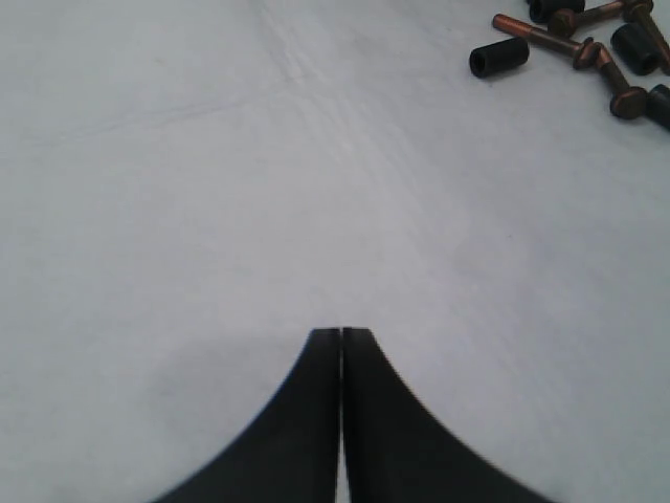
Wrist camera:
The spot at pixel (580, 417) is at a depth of 20 cm.
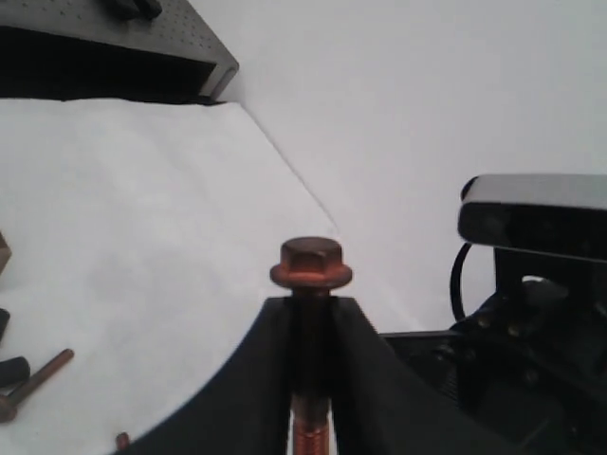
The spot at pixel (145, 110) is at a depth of 68 cm.
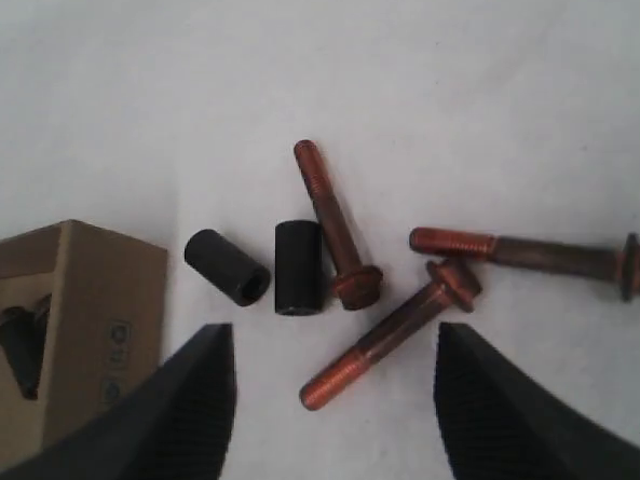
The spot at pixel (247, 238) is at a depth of 24 cm.
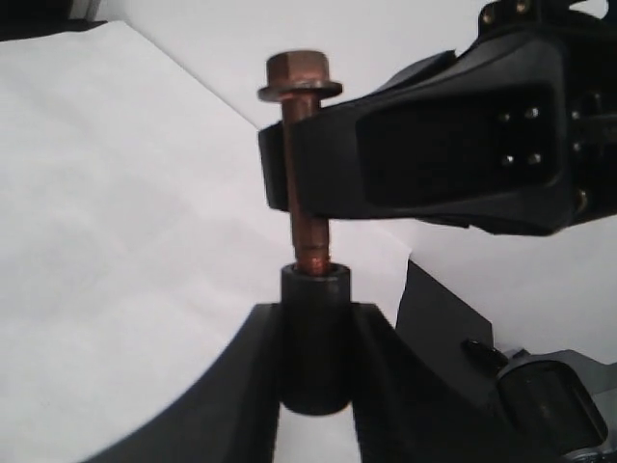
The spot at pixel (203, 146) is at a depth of 66 cm.
